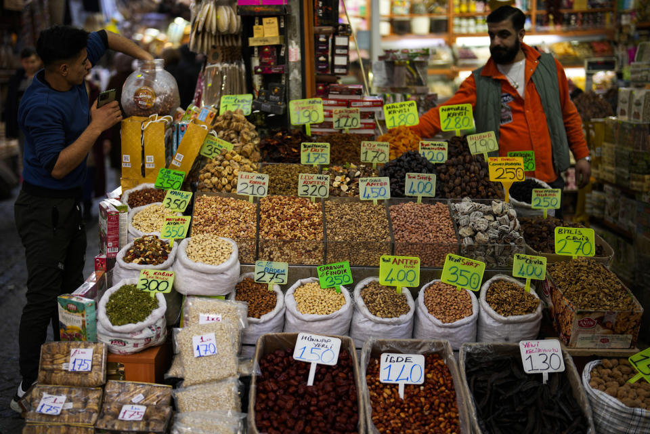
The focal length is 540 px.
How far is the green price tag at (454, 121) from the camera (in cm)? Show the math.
Edges: (439, 119), (474, 119)
Real size ≈ 22.7 cm
Size in the image = 474 - 439 = 35 px
Distance = focal length * real size / size in the image = 540 * 22.7 / 35 = 350.2 cm
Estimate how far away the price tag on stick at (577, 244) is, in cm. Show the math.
Edges: (554, 242), (595, 242)
Real size ≈ 20.4 cm
Size in the image = 595 - 554 = 41 px
Distance = focal length * real size / size in the image = 540 * 20.4 / 41 = 268.7 cm
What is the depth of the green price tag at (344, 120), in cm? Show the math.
Edges: (332, 118), (360, 118)
Real size ≈ 18.5 cm
Size in the image = 360 - 332 = 28 px
Distance = focal length * real size / size in the image = 540 * 18.5 / 28 = 356.8 cm
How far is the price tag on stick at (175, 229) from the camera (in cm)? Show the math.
Edges: (160, 231), (187, 231)
Real size ≈ 13.1 cm
Size in the image = 187 - 160 = 27 px
Distance = focal length * real size / size in the image = 540 * 13.1 / 27 = 262.0 cm
